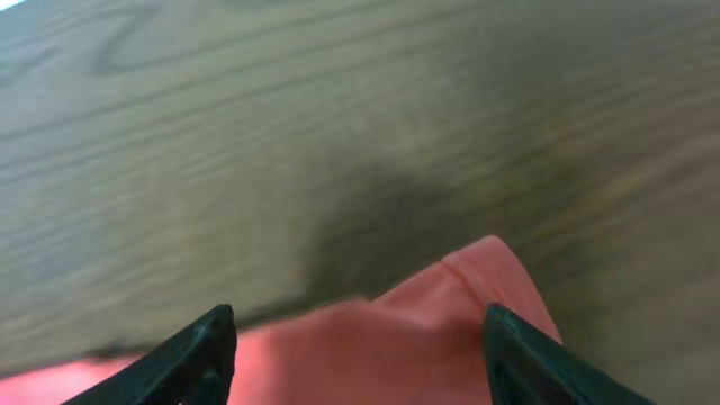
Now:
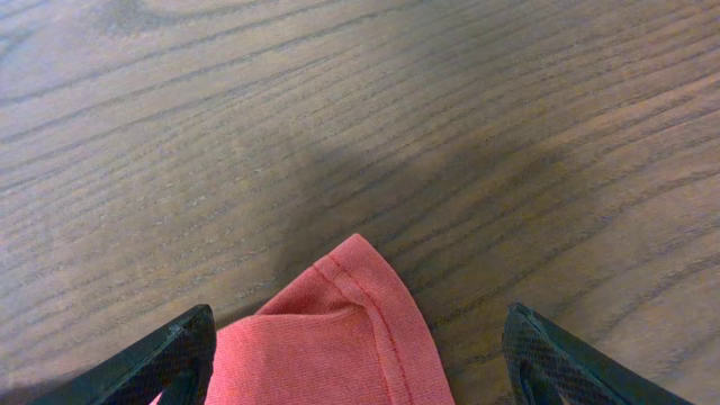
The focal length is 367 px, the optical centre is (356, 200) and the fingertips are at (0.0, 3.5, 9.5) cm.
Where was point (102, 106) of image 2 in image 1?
[211, 79]
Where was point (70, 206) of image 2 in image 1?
[180, 170]
